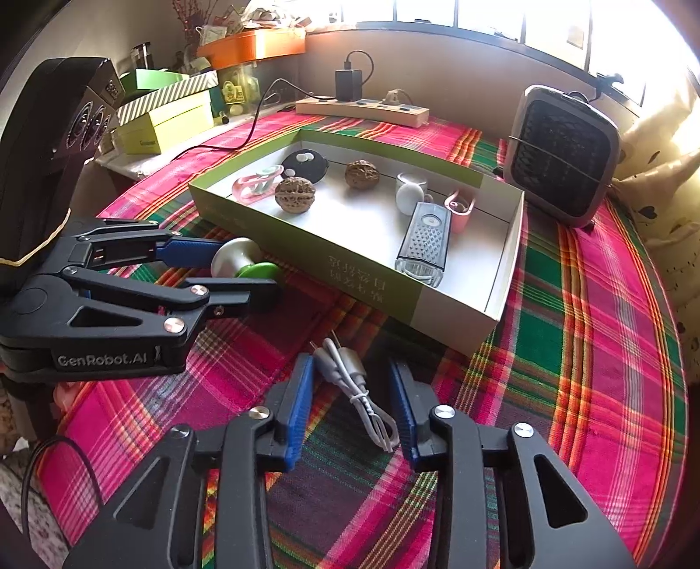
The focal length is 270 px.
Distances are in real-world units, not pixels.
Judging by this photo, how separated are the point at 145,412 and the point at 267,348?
8.4cm

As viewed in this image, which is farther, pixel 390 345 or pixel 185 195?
pixel 185 195

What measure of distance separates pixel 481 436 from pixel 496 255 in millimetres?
145

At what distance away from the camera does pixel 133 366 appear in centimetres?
6.1

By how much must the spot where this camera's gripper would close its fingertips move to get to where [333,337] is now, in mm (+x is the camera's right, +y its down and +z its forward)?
(-9, -14, 9)

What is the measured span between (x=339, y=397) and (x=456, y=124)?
52.2 cm

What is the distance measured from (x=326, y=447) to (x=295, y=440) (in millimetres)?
38

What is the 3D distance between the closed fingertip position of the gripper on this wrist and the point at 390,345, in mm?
24

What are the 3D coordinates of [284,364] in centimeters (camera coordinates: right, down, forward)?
(-3.2, 3.5, 12.9)

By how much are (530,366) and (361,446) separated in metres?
0.102

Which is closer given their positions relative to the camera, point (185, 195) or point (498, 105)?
point (185, 195)

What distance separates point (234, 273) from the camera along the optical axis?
0.452ft

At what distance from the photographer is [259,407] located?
0.256ft

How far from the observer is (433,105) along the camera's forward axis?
0.450 meters

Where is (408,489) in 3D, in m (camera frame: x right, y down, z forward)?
(0.026, 0.083, 0.090)

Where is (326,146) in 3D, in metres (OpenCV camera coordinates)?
(-0.023, -0.156, 0.256)

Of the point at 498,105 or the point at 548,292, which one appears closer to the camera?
the point at 548,292

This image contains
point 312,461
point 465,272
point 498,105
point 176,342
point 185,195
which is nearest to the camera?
point 176,342

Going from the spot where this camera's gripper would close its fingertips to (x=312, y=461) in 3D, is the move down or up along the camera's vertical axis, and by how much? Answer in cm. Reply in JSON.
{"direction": "down", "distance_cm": 3.6}

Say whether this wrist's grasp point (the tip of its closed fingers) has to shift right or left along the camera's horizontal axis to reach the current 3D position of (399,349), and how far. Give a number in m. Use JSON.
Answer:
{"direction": "right", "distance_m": 0.025}

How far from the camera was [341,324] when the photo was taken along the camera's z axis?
0.143 meters

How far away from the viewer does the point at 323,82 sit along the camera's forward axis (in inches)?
20.64

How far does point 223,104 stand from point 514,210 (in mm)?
705

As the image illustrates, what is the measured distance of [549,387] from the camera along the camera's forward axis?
11.3 cm

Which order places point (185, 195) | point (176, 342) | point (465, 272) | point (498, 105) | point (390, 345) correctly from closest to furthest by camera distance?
1. point (176, 342)
2. point (390, 345)
3. point (465, 272)
4. point (185, 195)
5. point (498, 105)

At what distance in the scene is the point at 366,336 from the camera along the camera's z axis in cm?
13.9

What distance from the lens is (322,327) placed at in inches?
5.61
